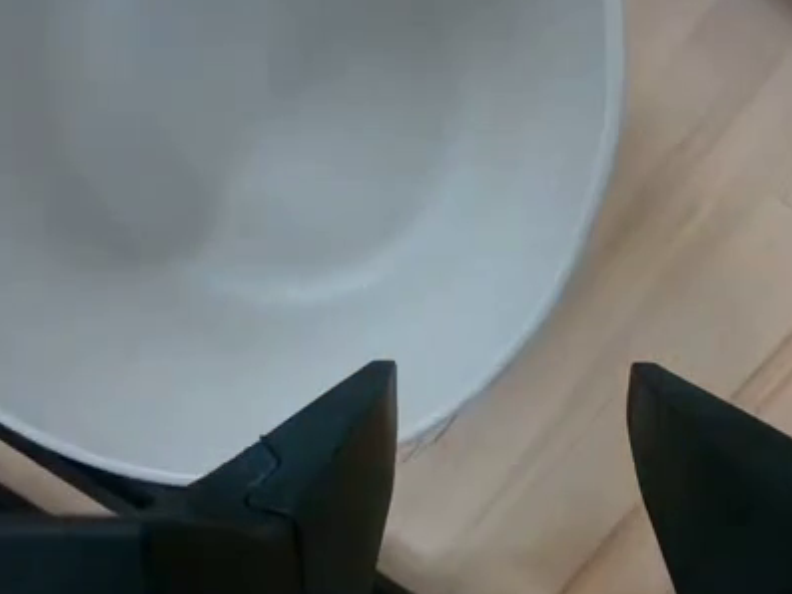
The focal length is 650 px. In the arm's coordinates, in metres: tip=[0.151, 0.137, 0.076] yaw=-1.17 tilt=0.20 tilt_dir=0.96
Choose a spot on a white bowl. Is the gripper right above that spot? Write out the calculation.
White bowl: at (202, 182)
Where the gripper would land: (524, 367)
Offset right in the image ≈ -0.096 m
Offset up in the image ≈ 0.035 m
Image right, in the arm's axes = (cos(yaw), sin(yaw)) = (cos(-1.17), sin(-1.17)) = (0.390, -0.921)
Image up, in the arm's axes = (-sin(yaw), cos(yaw)) = (0.921, 0.390)
Move = offset right × image right + offset up × image up = -0.096 × (0.390, -0.921) + 0.035 × (0.921, 0.390) = (-0.005, 0.102) m
Goal = tip + move = (0.151, 0.137) + (-0.005, 0.102) = (0.146, 0.239) m
Distance to move = √((-0.005)² + 0.102²) = 0.102 m
Lined up (within 0.02 m)? 0.102 ≥ 0.02, so no
